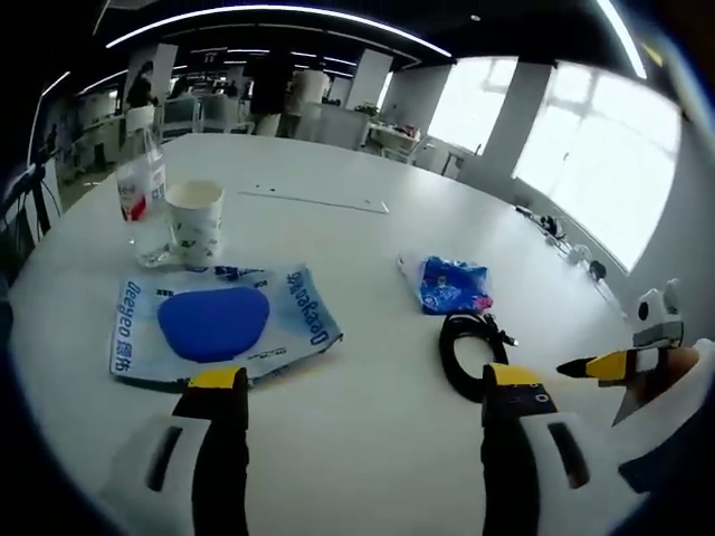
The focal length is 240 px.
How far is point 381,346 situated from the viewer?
0.722ft

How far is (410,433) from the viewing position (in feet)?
0.51

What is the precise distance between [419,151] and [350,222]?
2.90m

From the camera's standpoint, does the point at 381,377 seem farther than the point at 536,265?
No

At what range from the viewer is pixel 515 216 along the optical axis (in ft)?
3.31

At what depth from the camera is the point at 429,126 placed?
3.83 metres

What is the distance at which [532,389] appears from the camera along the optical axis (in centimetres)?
6.3

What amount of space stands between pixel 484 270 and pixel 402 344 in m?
0.19

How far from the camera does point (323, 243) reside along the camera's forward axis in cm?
32.6

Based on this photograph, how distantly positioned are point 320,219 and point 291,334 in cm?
23.2

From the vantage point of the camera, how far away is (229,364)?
150mm

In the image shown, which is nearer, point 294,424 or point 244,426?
point 244,426

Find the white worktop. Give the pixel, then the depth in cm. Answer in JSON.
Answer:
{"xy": [369, 369], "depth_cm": 19.7}

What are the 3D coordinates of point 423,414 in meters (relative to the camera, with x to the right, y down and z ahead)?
(0.051, 0.130, 0.171)

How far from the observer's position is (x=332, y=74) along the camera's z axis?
437.9 centimetres

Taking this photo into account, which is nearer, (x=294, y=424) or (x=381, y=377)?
(x=294, y=424)

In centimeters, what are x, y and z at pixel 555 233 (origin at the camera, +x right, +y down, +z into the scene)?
(123.1, -20.3, 114.3)

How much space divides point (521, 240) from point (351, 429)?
79.8 centimetres
